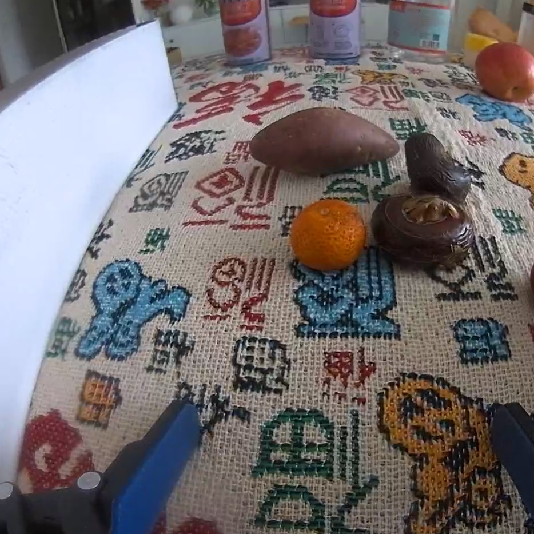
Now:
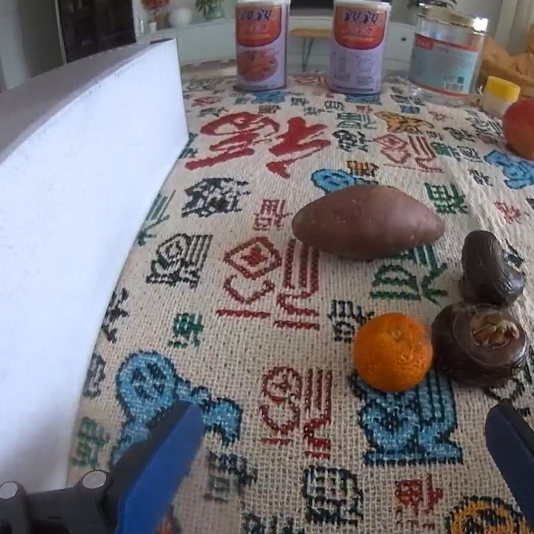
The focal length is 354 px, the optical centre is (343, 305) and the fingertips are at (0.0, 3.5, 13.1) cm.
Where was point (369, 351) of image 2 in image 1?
[298, 228]
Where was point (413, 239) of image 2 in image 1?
[361, 151]
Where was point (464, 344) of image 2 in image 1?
[396, 221]
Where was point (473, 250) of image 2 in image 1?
[410, 147]
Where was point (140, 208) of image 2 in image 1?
[129, 159]
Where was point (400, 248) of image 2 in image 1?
[351, 162]
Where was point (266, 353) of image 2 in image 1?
[219, 249]
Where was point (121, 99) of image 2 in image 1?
[107, 68]
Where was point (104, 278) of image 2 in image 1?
[92, 213]
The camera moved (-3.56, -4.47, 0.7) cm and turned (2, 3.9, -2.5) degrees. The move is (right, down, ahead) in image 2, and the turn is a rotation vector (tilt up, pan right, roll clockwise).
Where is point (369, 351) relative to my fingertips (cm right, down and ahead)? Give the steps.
In image 1: (298, 228)
Lens distortion: small
Corrected for the turn = (298, 228) rotated by (-2, -3.9, 2.5) degrees = (277, 238)
Disparity in y = 238 - 351 = -113 px
Pixels from centre = 238 - 305 = -67 px
Depth = (focal length × move down - pixels from centre × move ahead) / disparity = (354 × (-4.47) - (-67) × 0.7) / (-113) = (-1582.38 - (-46.9)) / (-113) = -1535.48 / (-113) = 13.6 cm
Right of the camera = (x - centre x) × depth / focal length = (369 - 343) × 13.6 / 354 = 1.0 cm
Down from the camera = (y - centre y) × depth / focal length = (351 - 305) × 13.6 / 354 = 1.8 cm
Offset = (right, down, depth) - fingertips = (1.0, 1.8, 13.6) - (0.0, 3.5, 13.1) = (1.0, -1.7, 0.5) cm
Between the fingers? maybe
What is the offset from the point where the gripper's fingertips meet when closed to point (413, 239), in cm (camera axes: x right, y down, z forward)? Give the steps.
In image 1: (361, 151)
Lens distortion: too large to triangulate
Estimated depth ≈ 17.9 cm
Right of the camera ≈ 3.7 cm
Down from the camera ≈ -3.4 cm
Offset = (right, down, depth) - fingertips = (3.7, -3.4, 17.9) - (0.0, 3.5, 13.1) = (3.7, -6.9, 4.8) cm
Between the fingers? no
